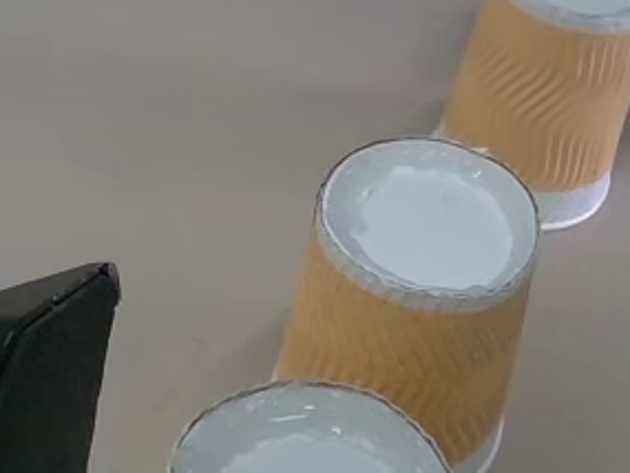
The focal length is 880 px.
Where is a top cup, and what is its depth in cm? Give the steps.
Location: (542, 91)
Edges: (465, 56), (629, 100)
Span in pixels = √((629 − 465)² + (100 − 56)²) = 170 px
Physical span ≈ 5.8 cm
Depth = focal length × physical span ÷ span in pixels = 880 × 5.8 ÷ 170 = 30.0 cm
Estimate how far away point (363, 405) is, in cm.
16.6
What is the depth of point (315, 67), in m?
0.37
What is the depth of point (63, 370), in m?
0.08
